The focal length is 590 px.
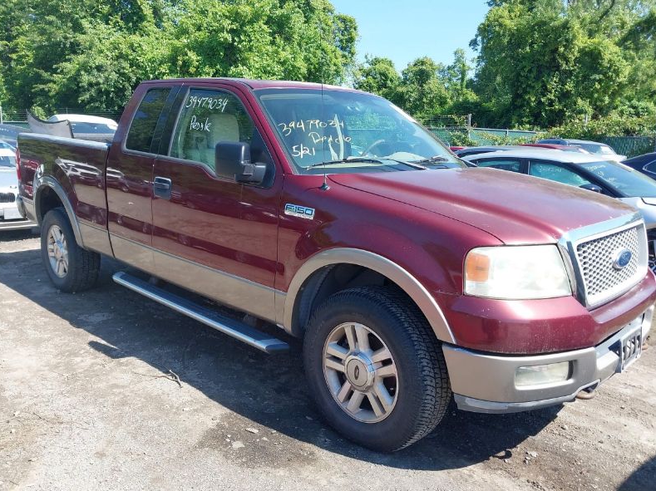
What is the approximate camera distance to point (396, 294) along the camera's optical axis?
10.3 ft

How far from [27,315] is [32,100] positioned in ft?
118

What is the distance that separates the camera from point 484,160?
7672 millimetres

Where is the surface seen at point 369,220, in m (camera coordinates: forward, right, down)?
(3.12, 0.22, -0.13)

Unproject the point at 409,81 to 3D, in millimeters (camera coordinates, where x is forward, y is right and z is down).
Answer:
(46093, 6368, -12793)

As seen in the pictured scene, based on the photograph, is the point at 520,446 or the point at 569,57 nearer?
the point at 520,446

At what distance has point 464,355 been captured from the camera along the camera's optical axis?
9.11ft

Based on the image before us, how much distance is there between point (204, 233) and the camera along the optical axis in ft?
13.3

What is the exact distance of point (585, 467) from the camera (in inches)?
124

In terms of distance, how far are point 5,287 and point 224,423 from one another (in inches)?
155

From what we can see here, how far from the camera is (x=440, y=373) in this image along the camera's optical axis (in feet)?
9.64

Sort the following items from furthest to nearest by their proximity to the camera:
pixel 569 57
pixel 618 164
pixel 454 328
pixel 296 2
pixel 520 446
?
pixel 569 57 → pixel 296 2 → pixel 618 164 → pixel 520 446 → pixel 454 328

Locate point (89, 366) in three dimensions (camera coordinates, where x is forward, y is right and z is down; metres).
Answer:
(4.28, -1.73, 0.88)

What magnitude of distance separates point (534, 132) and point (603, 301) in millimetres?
29037

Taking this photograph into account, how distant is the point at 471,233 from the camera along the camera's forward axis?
280 centimetres

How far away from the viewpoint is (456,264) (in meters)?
2.78

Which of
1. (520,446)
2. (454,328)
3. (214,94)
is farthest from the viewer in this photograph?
(214,94)

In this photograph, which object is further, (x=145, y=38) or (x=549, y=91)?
(x=549, y=91)

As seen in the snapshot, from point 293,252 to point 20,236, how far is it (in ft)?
23.4

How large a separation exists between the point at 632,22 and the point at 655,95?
16.6ft

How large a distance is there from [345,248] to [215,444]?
131cm

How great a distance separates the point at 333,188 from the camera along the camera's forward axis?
11.1 ft
